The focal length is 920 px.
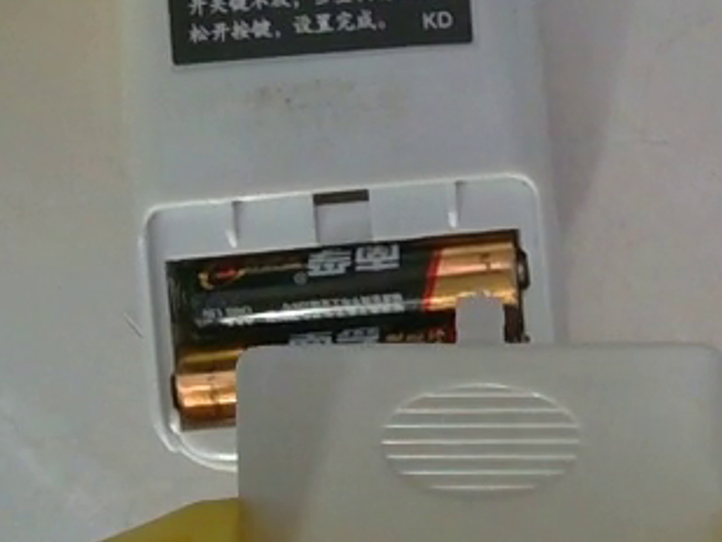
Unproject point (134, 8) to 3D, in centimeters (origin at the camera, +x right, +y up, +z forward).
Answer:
(-2.7, 3.2, 11.4)

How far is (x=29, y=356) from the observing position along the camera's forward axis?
0.448 feet

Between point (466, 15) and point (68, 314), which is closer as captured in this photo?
point (466, 15)

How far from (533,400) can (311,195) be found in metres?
0.040

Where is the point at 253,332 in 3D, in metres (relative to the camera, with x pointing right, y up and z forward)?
(-0.013, -0.008, 0.119)

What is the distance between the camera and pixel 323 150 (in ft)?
0.374

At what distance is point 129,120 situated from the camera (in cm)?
11.5

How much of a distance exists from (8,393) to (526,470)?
0.264 feet

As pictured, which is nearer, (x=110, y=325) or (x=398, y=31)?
(x=398, y=31)

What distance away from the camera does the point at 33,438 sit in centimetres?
13.7

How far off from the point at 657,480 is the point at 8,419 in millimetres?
92

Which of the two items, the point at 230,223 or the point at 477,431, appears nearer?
the point at 477,431

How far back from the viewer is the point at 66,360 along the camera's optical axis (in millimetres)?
136

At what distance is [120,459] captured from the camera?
5.38 inches

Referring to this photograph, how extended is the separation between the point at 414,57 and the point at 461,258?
0.026 meters

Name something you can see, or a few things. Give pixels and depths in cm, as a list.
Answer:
- white battery cover (482,487): 9.1 cm

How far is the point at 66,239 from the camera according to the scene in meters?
0.135

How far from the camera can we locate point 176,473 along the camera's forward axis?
0.447 feet
